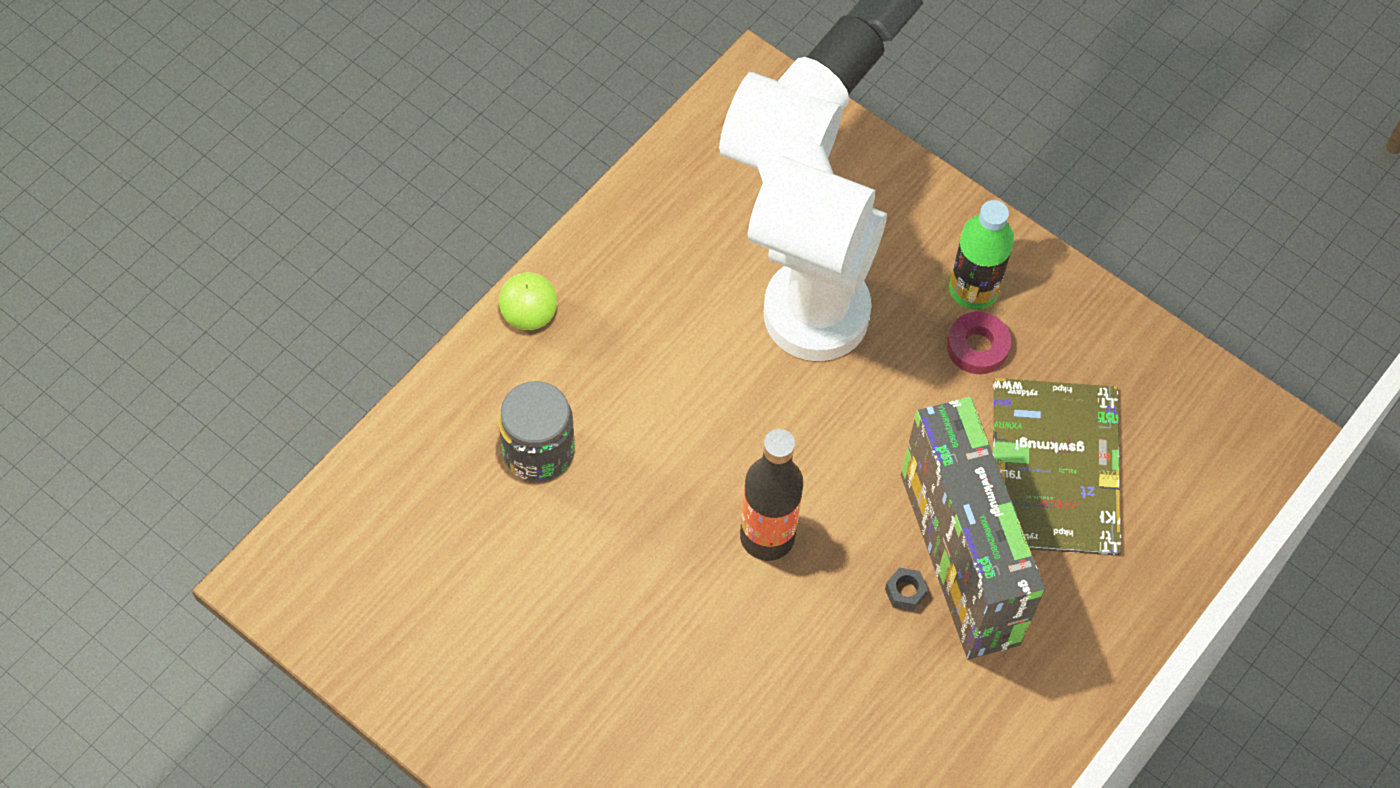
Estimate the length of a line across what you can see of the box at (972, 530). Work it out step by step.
True span ≈ 26.6 cm
Opposite edges: (928, 408), (1014, 646)
Span in the image = √((1014 − 928)² + (646 − 408)²) = 253 px
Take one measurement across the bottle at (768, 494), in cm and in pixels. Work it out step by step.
True span ≈ 5.9 cm
Opposite edges: (744, 491), (801, 498)
Span in the image = √((801 − 744)² + (498 − 491)²) = 57 px
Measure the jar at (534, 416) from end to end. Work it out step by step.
True span ≈ 11.2 cm
Opposite edges: (530, 381), (543, 480)
Span in the image = √((543 − 530)² + (480 − 381)²) = 100 px
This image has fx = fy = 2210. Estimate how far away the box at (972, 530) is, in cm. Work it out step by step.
Depth = focal length × true span / span in the image = 2210 × 26.6 / 253 = 232.4 cm
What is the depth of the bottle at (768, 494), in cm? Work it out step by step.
Depth = focal length × true span / span in the image = 2210 × 5.9 / 57 = 228.8 cm
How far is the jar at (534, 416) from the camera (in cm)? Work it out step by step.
Depth = focal length × true span / span in the image = 2210 × 11.2 / 100 = 247.5 cm
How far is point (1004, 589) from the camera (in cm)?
218.4
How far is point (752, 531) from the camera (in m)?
2.31
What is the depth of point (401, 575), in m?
2.35
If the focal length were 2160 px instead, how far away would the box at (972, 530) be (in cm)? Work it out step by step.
Depth = focal length × true span / span in the image = 2160 × 26.6 / 253 = 227.1 cm
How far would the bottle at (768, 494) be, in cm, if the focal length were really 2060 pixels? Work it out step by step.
Depth = focal length × true span / span in the image = 2060 × 5.9 / 57 = 213.2 cm
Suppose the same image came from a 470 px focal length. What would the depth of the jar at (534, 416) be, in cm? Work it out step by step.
Depth = focal length × true span / span in the image = 470 × 11.2 / 100 = 52.6 cm
